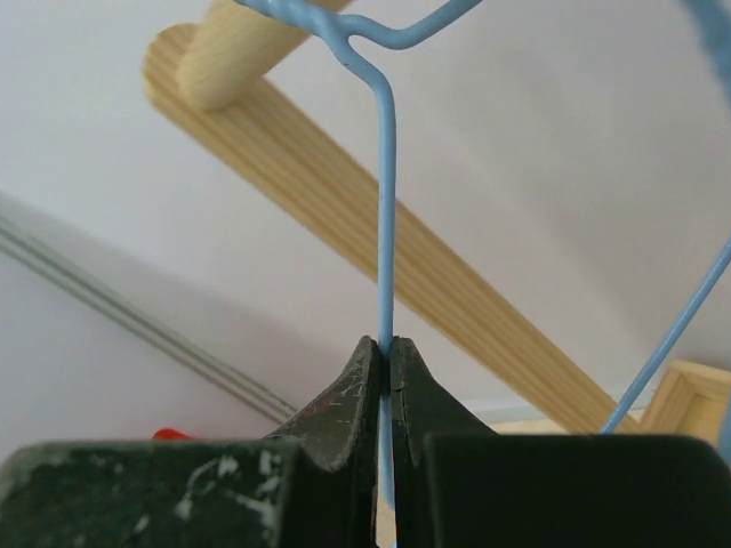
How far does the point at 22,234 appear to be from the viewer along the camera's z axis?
0.772 m

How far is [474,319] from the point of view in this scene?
34.0 centimetres

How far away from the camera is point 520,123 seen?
39.7 cm

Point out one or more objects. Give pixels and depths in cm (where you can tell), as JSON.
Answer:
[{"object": "rod", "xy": [229, 47], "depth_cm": 17.7}, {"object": "light-blue wire hanger", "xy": [383, 206]}]

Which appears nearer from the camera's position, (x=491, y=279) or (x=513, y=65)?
(x=513, y=65)

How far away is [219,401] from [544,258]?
67.0cm

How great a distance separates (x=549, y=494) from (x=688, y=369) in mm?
575

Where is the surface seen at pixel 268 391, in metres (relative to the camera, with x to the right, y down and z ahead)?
(-0.184, 0.227, 0.972)

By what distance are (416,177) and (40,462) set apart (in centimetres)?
45.6

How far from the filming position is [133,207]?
647 mm

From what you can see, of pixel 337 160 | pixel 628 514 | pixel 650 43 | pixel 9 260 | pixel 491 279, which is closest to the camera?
pixel 628 514

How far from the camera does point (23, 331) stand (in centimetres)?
76.3

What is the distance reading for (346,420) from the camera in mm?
85

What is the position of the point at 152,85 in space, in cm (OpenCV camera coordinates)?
(-10.0, -9.0, 24.1)

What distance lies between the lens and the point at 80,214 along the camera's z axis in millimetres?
695

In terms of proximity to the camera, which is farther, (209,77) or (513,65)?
(513,65)

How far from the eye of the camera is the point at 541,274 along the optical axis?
20.24 inches

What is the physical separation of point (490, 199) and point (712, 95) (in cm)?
19.3
